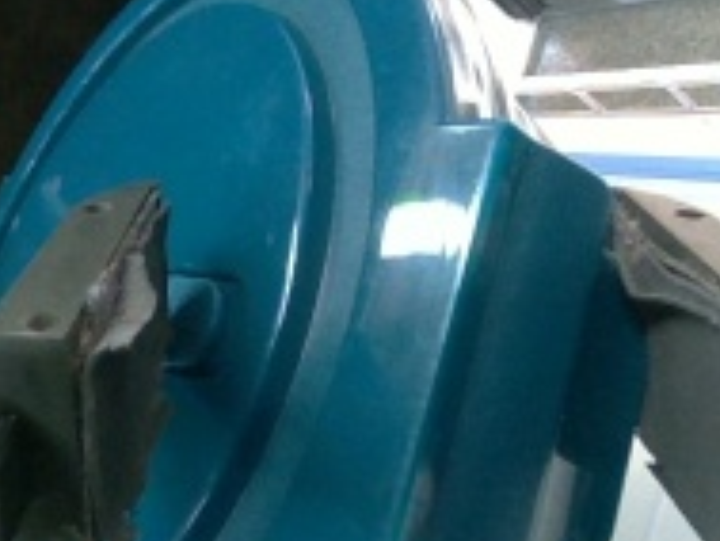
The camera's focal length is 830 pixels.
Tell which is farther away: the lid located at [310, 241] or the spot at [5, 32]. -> The spot at [5, 32]
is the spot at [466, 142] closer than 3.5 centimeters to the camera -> No
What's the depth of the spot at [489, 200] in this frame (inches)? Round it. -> 3 inches
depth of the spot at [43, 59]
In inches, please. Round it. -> 45 inches
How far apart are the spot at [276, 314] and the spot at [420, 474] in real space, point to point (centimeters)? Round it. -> 2 centimeters
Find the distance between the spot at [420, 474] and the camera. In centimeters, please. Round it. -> 7 centimeters
